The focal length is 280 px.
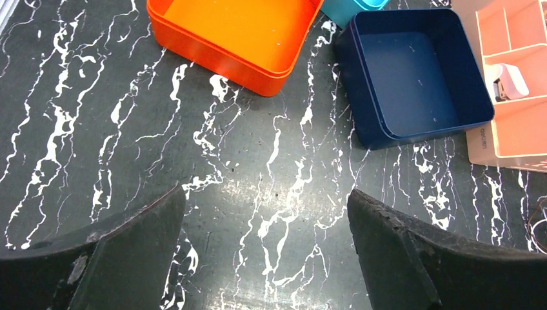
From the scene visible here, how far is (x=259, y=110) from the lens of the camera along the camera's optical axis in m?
0.373

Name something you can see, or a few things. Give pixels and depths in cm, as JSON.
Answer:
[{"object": "dull sheen", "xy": [251, 194], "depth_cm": 34.6}]

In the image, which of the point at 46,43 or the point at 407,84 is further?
the point at 407,84

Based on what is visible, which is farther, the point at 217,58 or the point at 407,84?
the point at 407,84

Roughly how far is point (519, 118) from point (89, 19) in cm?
62.5

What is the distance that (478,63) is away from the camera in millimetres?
433

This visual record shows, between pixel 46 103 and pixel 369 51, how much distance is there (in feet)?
1.450

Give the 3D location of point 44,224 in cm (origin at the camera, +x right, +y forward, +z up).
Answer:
(-23.8, 29.2, -7.1)

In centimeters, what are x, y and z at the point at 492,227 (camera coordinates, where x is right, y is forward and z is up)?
(33.6, 41.3, -10.4)

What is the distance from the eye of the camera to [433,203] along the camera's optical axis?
40.0cm

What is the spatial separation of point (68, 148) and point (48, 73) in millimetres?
97

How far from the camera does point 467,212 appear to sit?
40.9cm

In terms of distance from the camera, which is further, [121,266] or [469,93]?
[469,93]

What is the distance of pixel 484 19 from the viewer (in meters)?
0.456

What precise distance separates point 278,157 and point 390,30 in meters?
0.282

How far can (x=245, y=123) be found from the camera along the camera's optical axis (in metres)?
0.364

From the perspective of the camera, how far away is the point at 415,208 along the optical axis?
0.391 meters

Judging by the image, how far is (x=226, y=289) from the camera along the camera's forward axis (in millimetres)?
317
